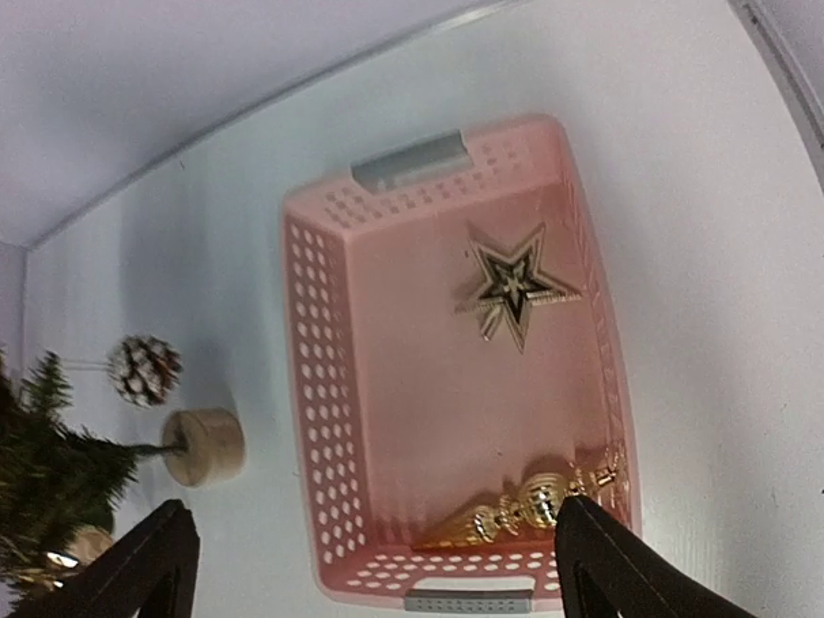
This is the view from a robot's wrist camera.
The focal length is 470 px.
Moving sideways at a steady speed, the silvery pinecone would exit the picture slowest by heading which way, left or right?

Right.

If a divider is placed between the gold star topper and the silvery pinecone, on which side of it in the image does the silvery pinecone end up, left or right?

Left.

Which direction should the gold star topper be pushed, toward the camera or away from the camera, so it ends up the same distance from the lens as the silvery pinecone?

Toward the camera.

After exchanging the positions of the gold star topper and the silvery pinecone, would the camera see the silvery pinecone as the more distant of the two?

Yes.

